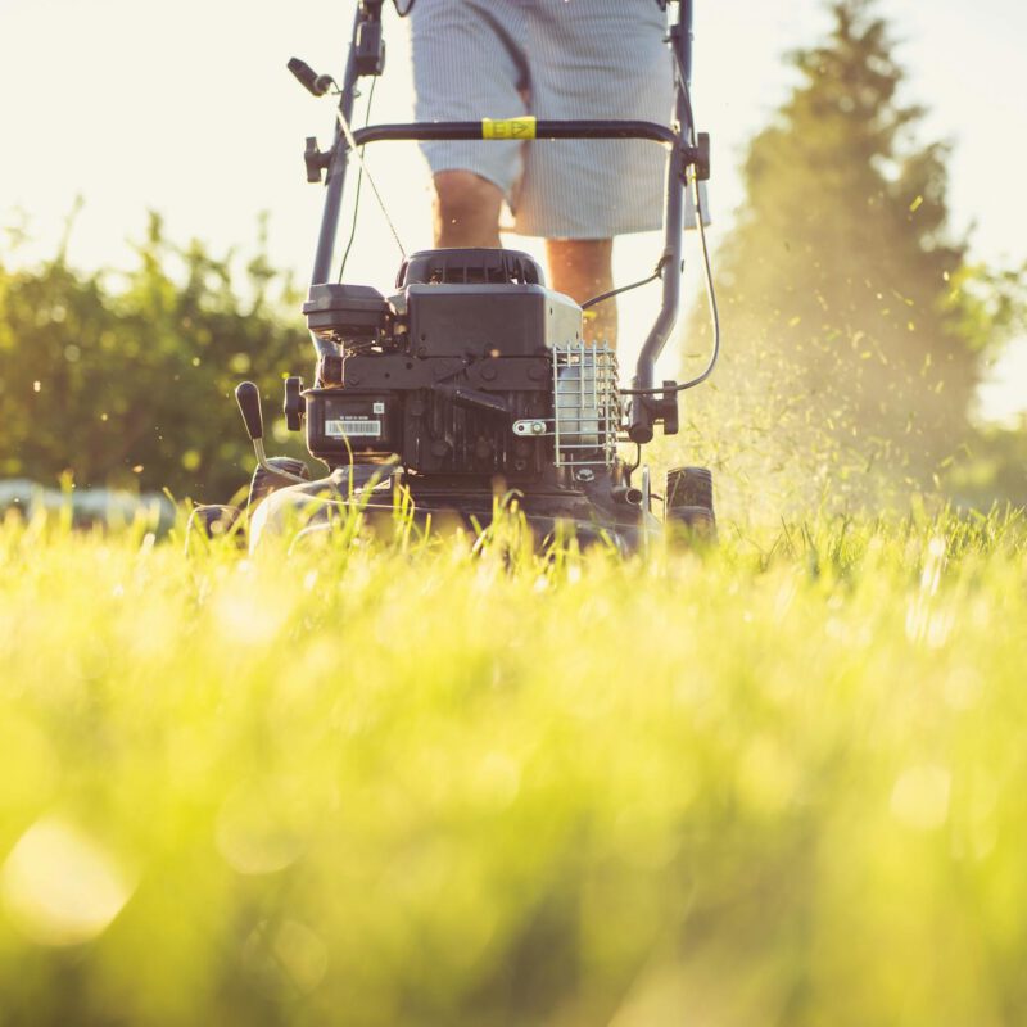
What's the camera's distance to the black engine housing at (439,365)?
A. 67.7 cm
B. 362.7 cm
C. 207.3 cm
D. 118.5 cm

C.

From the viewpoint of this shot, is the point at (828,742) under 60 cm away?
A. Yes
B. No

B.

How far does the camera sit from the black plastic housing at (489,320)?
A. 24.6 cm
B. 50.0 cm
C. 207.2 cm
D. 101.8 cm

C.

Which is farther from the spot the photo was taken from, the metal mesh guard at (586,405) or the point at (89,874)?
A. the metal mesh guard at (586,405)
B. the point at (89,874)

A.

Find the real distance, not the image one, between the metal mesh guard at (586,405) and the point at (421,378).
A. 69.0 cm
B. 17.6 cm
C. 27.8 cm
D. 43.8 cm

B.

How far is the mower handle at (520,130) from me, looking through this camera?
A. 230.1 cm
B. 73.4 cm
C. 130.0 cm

A.

